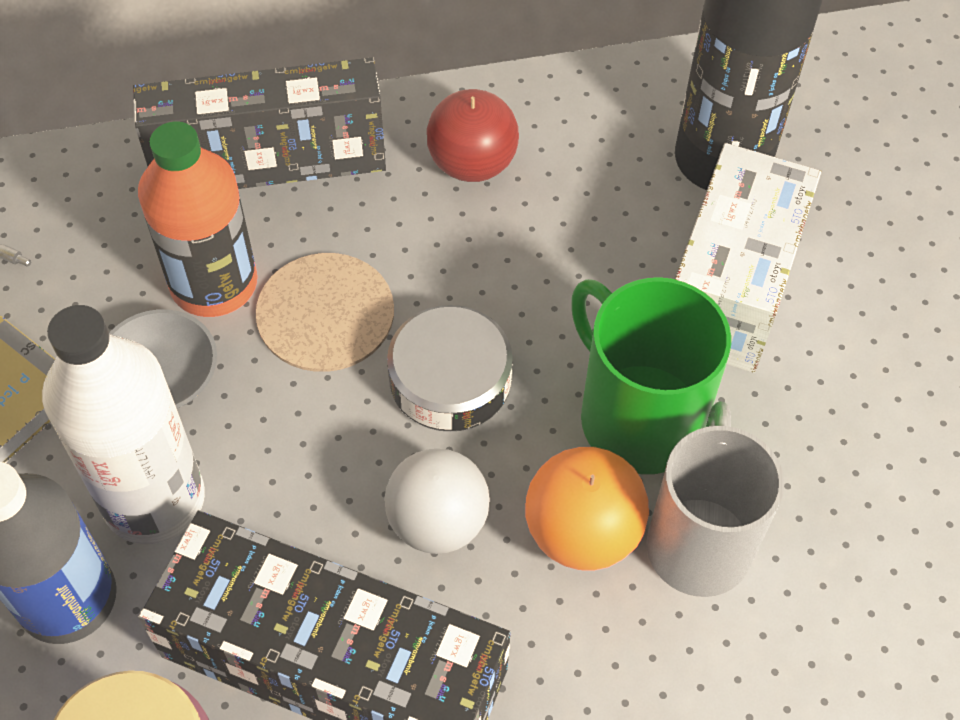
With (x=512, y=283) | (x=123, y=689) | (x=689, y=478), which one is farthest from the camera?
(x=512, y=283)

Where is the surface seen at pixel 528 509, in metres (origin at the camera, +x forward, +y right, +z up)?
(0.865, 0.030, -0.094)

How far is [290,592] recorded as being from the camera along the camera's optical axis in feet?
2.642

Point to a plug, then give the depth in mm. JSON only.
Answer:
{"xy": [13, 255], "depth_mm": 1002}

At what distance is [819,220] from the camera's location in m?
1.037

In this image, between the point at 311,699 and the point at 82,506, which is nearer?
the point at 311,699

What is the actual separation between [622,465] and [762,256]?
0.179 meters

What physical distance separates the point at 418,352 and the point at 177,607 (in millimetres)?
241

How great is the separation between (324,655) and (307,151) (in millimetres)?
401

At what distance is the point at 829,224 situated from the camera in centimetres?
103.5

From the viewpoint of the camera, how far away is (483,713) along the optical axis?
0.805 metres

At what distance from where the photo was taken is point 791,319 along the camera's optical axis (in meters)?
0.992

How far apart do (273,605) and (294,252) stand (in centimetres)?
31.0

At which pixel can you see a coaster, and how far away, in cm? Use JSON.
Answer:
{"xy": [325, 312], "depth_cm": 98.7}

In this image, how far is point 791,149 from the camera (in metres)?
1.072

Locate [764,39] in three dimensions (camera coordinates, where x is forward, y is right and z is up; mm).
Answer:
(906, 187, 210)

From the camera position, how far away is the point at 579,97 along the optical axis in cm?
109.7

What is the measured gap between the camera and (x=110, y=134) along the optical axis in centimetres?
107.3

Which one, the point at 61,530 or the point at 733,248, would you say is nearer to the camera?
the point at 61,530
